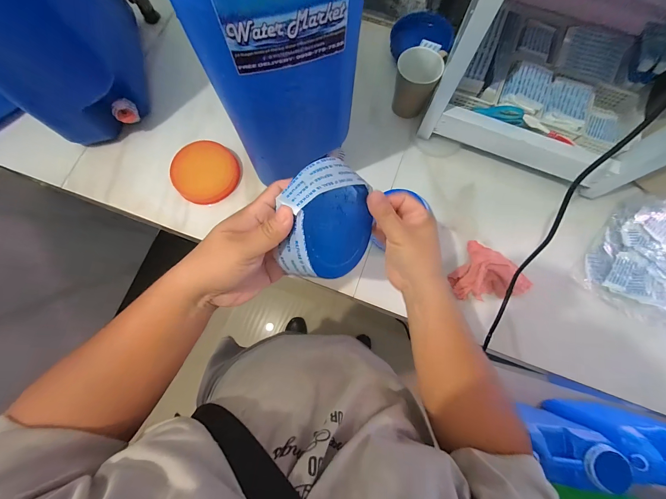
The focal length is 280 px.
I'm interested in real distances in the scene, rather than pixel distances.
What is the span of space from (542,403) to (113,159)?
164.1 cm

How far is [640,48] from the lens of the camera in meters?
0.486

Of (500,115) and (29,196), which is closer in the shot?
(500,115)

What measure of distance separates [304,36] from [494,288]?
0.473 metres

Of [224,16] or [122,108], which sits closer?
[224,16]

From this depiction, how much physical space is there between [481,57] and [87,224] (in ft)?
3.428

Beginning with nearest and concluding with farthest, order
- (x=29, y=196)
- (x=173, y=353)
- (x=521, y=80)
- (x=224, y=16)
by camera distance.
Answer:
(x=224, y=16)
(x=173, y=353)
(x=521, y=80)
(x=29, y=196)

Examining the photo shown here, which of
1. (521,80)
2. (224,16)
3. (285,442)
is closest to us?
(224,16)

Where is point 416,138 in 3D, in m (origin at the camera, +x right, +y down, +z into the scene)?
(0.169, -0.222, 0.565)

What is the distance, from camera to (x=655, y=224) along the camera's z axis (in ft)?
1.615

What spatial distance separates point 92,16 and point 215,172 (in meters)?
0.311

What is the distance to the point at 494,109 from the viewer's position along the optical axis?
48.5 centimetres

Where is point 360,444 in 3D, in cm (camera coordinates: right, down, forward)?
(2.6, 17.9, 25.9)

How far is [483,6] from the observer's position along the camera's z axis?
334 mm

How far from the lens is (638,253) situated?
48.9cm

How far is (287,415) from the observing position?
0.280 meters

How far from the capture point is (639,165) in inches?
17.50

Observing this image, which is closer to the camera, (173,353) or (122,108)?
(173,353)

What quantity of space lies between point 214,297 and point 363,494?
0.202 meters

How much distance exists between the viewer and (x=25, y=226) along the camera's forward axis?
0.658 meters

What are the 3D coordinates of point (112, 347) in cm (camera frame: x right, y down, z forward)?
(-20.6, 9.1, 26.3)

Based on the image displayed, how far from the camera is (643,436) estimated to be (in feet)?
2.898

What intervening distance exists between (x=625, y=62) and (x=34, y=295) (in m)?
1.389
